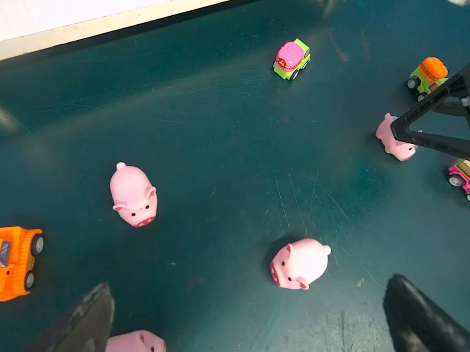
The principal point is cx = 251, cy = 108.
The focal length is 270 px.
**Question:** Give the pig's coordinates in the camera frame, in inches, with axes x right, y down, z forward.
**Answer:** 1.7, 3.6, 8.4

**Question:** Estimate where the orange bulldozer is relative to the camera in 3D, returning x, y, z in inches with axes x right, y down, z forward.
**Answer:** -6.3, 3.0, 7.0

